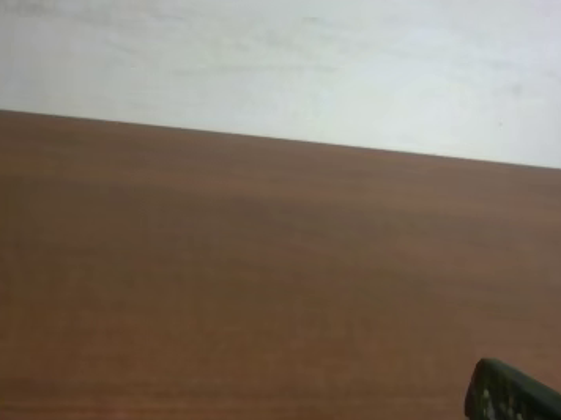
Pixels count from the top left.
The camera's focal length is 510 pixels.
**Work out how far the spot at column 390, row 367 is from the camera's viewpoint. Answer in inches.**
14in.

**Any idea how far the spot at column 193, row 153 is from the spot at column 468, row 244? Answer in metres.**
0.30m.

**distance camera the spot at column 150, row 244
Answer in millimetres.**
410mm.

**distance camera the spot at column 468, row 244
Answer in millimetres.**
504mm.

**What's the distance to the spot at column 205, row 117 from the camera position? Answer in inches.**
24in.

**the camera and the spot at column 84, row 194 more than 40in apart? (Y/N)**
N.

